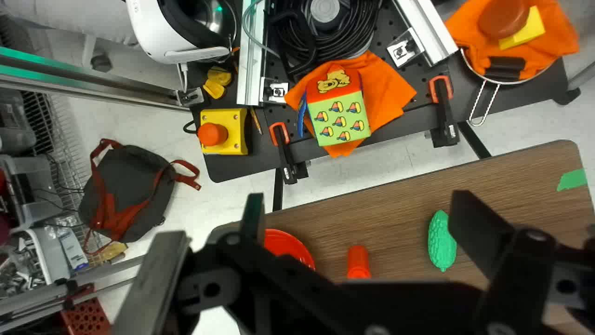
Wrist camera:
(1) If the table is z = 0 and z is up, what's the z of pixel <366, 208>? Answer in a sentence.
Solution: Its height is 0.0 cm.
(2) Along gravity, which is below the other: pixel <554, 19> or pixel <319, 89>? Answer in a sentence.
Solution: It's pixel <554, 19>.
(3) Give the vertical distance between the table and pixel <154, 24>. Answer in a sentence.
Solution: It's 14.6 cm up.
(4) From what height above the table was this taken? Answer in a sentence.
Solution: It's 59.6 cm up.
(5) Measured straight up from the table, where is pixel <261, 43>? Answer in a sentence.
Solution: Its height is 4.3 cm.
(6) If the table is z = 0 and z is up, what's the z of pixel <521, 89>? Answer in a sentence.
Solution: Its height is 0.0 cm.
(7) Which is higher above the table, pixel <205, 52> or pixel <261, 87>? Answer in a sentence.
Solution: It's pixel <205, 52>.
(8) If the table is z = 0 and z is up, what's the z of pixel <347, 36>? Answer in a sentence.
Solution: It's 2.3 cm up.
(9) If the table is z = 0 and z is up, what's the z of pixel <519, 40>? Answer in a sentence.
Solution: Its height is 3.5 cm.
